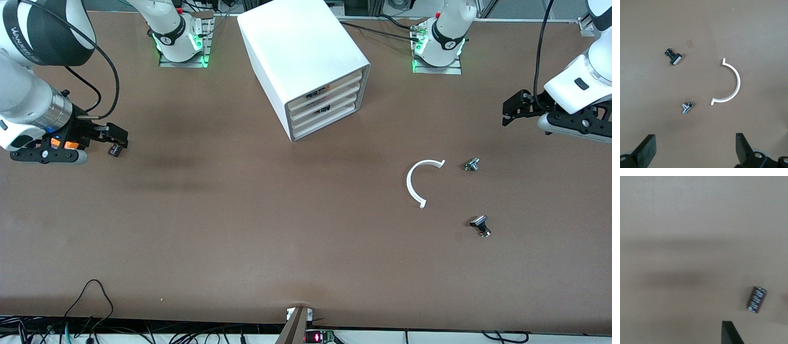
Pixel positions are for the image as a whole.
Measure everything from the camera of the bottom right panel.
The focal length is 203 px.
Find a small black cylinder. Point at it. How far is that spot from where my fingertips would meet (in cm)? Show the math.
Where the fingertips would meet: at (664, 326), depth ~ 16.4 cm
Small black cylinder: at (757, 299), depth ~ 48.9 cm
Ahead = object depth - fingertip depth = 48.9 - 16.4 = 32.5 cm
Right of the fingertips ~ 20.5 cm
Down from the fingertips ~ 5.5 cm
Distance = sqrt(ahead**2 + right**2 + down**2) = sqrt(32.5**2 + 20.5**2 + 5.5**2) = 38.8 cm
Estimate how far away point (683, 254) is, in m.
0.49
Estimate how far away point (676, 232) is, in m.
0.48
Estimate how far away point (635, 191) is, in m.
0.46
